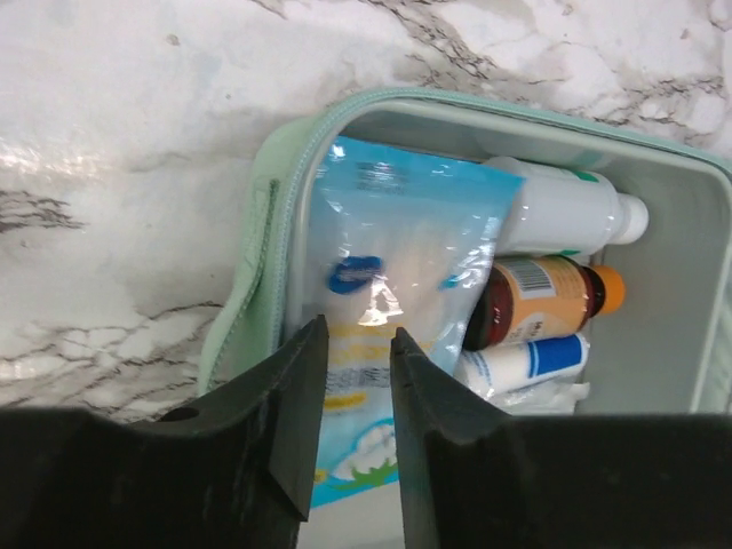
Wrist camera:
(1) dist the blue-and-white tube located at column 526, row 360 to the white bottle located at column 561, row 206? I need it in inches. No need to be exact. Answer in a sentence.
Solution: Going straight from the blue-and-white tube located at column 526, row 360 to the white bottle located at column 561, row 206 covers 3in.
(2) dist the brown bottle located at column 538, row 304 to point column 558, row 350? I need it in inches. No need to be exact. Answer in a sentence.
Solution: Going straight from the brown bottle located at column 538, row 304 to point column 558, row 350 covers 2in.
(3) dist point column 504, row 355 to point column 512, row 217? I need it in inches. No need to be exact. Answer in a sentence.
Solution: Going straight from point column 504, row 355 to point column 512, row 217 covers 3in.
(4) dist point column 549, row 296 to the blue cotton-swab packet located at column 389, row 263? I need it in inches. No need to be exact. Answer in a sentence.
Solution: Going straight from point column 549, row 296 to the blue cotton-swab packet located at column 389, row 263 covers 4in.
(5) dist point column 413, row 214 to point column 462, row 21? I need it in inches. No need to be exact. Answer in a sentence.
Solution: Going straight from point column 413, row 214 to point column 462, row 21 covers 5in.
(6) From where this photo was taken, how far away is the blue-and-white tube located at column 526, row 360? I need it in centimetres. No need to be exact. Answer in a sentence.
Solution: The estimated depth of the blue-and-white tube located at column 526, row 360 from the camera is 24cm.
